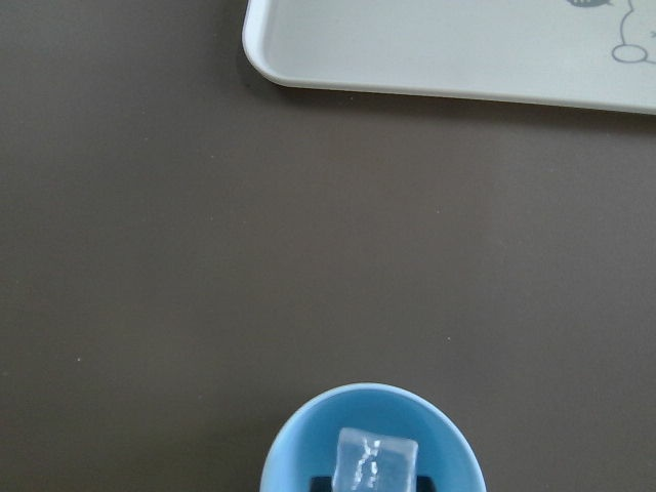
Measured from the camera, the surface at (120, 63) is 308 millimeters away.
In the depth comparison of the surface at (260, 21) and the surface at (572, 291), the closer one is the surface at (572, 291).
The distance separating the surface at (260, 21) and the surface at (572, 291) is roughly 242 millimeters.
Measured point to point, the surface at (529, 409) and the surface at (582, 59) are 199 millimeters apart.
